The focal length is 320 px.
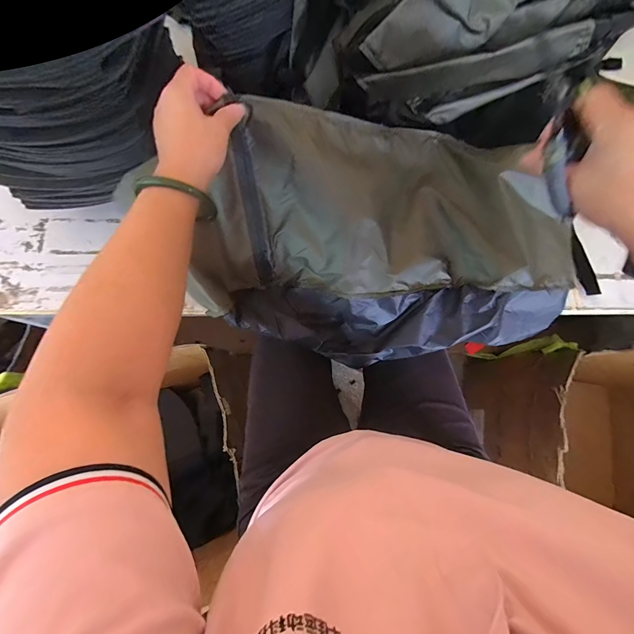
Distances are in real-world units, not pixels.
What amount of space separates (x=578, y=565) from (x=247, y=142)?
1.493ft

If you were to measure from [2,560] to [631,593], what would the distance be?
0.992 ft

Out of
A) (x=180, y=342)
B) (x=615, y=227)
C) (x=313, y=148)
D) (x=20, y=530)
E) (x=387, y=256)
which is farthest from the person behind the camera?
(x=180, y=342)

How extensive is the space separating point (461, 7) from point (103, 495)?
54.6cm

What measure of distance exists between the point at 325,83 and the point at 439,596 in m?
0.58

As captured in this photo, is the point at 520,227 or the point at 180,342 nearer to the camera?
the point at 520,227

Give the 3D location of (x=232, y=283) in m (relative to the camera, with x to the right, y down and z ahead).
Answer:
(-0.117, -0.047, 0.440)

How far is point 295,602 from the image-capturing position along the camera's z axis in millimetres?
160

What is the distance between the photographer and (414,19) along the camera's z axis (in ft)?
1.18

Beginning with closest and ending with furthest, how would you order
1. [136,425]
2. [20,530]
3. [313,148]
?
[20,530]
[136,425]
[313,148]

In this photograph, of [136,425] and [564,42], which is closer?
[136,425]

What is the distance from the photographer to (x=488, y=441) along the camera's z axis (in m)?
0.90

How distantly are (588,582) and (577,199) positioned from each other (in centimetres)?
27.7

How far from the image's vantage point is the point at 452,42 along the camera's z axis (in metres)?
0.38

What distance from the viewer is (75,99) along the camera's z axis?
320 mm

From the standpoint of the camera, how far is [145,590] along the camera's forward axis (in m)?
0.14

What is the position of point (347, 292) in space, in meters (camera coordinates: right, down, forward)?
(0.040, -0.033, 0.421)

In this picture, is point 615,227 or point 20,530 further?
point 615,227

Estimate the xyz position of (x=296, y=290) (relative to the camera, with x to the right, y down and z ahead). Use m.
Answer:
(-0.030, -0.038, 0.459)

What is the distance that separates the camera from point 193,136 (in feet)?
0.96

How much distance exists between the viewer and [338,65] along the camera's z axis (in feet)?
1.47

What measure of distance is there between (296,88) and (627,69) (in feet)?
1.96

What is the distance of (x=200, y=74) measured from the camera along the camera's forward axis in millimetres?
315
